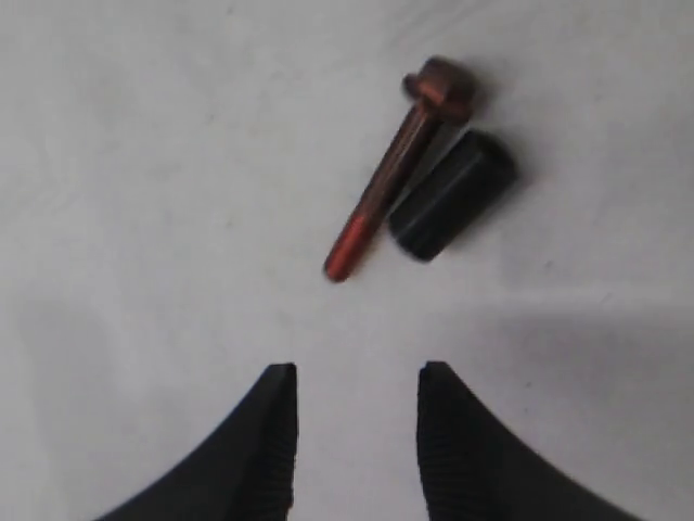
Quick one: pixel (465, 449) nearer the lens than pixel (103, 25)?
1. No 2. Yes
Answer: 2
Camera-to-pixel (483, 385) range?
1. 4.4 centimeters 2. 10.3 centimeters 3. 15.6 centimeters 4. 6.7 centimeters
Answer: 3
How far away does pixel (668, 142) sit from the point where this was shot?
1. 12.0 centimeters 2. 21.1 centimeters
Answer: 1
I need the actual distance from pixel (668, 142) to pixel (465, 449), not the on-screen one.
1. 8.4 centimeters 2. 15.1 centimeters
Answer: 1
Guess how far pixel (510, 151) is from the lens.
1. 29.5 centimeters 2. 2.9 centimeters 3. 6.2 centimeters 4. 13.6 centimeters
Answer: 4
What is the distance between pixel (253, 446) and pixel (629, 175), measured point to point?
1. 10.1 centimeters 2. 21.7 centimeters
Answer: 1
